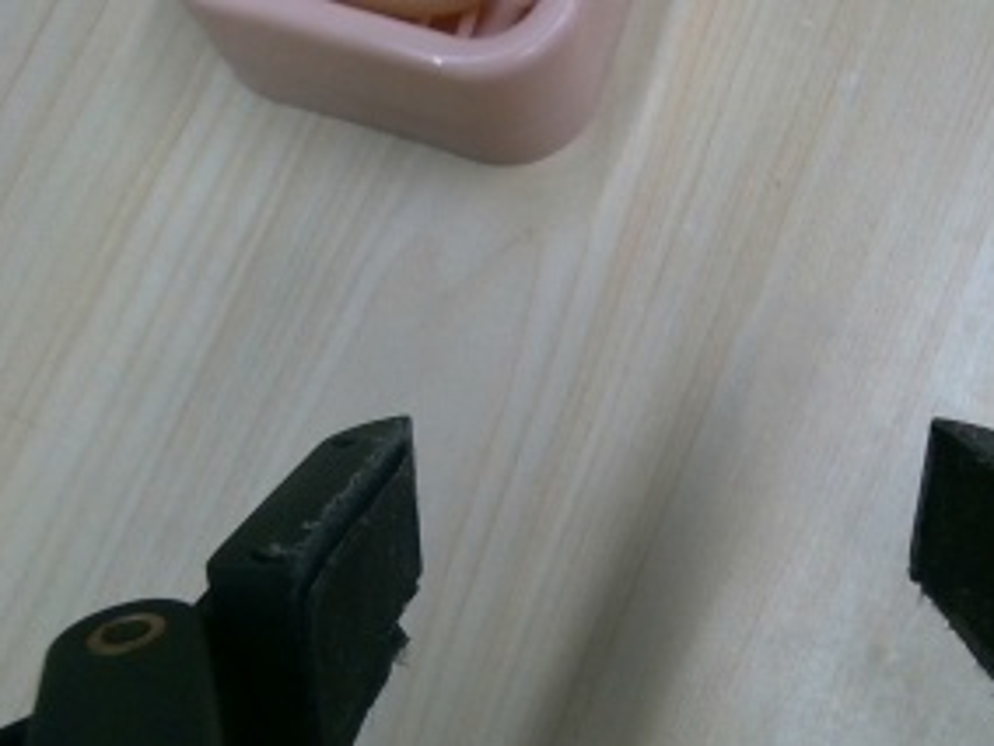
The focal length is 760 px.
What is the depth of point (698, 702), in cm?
15.2
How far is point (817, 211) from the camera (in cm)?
16.0
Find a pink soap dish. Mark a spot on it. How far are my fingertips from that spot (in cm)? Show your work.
Where the fingertips would meet: pixel (667, 471), depth ≈ 11.4 cm
Pink soap dish: pixel (474, 82), depth ≈ 13.2 cm
Ahead = object depth - fingertip depth = 13.2 - 11.4 = 1.8 cm
Right of the fingertips ≈ -3.2 cm
Down from the fingertips ≈ -6.6 cm
Straight-line distance = √(ahead² + right² + down²) = √(1.8² + (-3.2)² + (-6.6)²) = 7.6 cm
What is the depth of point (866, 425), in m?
0.156
